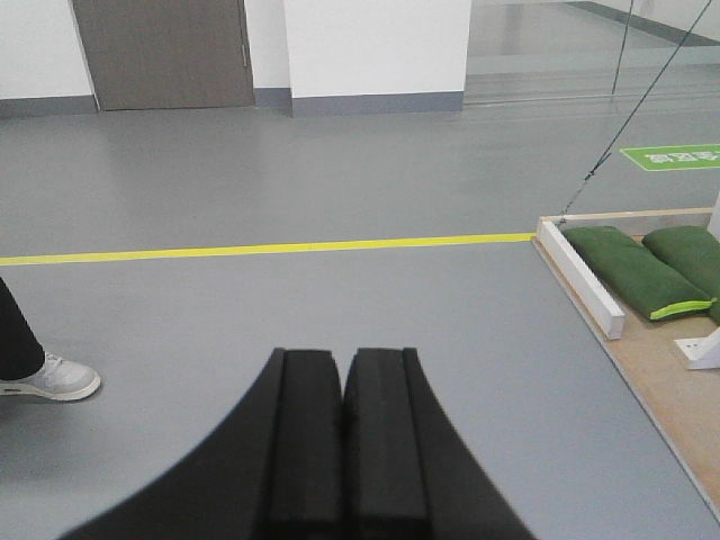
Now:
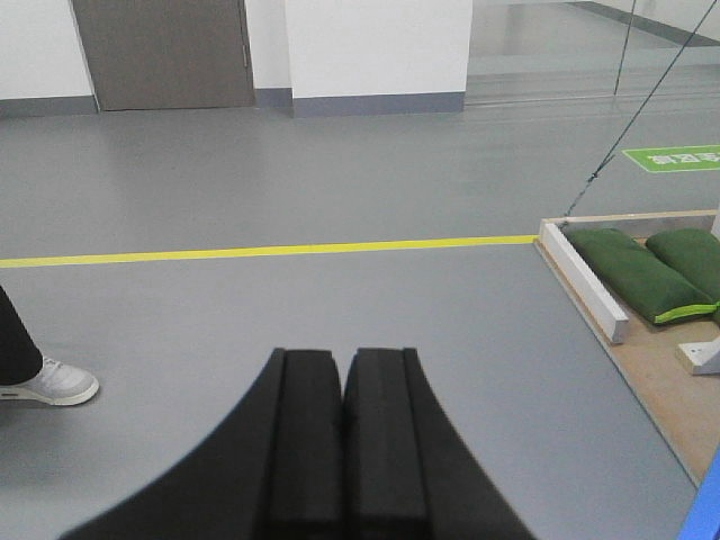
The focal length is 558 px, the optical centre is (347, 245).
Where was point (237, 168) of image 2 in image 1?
[237, 167]
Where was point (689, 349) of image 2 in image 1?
[684, 344]
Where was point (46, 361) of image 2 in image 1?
[48, 357]
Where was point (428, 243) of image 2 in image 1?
[426, 241]
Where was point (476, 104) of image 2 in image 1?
[475, 103]
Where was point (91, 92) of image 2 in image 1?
[91, 92]
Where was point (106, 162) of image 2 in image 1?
[106, 161]
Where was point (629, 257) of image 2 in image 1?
[626, 254]
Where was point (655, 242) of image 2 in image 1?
[651, 239]
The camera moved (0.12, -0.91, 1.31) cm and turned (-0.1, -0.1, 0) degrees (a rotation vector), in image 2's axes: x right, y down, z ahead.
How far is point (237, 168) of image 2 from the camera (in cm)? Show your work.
In image 1: (237, 167)
Lens distortion: small
Corrected for the turn = (237, 167) rotated by (0.1, 0.1, 0) degrees = (238, 166)
Parallax in y = 166 - 168 = -2 px, too small to triangulate
Depth by eye ≈ 251.7 cm
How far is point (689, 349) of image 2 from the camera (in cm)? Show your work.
In image 1: (684, 344)
Lens distortion: small
Corrected for the turn = (684, 344) rotated by (0.1, 0.1, 0) degrees = (685, 343)
Parallax in y = 343 - 349 = -6 px, too small to triangulate
Depth by eye ≈ 133.7 cm
